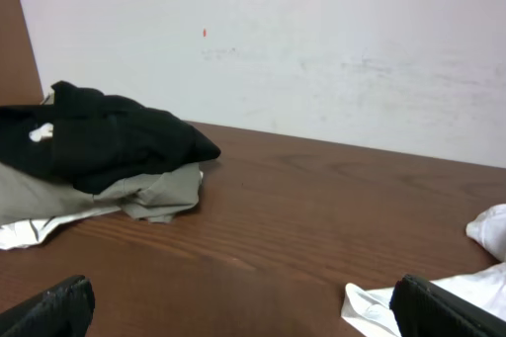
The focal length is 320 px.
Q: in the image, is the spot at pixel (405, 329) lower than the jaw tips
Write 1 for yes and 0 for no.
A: 1.
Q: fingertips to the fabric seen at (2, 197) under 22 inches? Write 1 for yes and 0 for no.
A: 1
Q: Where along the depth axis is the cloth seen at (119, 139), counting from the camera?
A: Somewhere near 13.4 inches.
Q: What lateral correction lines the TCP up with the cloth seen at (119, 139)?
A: I'd say 5.3 inches left.
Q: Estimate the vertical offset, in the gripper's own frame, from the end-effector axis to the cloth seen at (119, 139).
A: Go 1.6 inches down.
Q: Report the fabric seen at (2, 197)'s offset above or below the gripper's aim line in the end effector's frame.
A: Move 3.4 inches down.
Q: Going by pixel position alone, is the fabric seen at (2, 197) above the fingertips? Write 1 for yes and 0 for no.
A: 1.
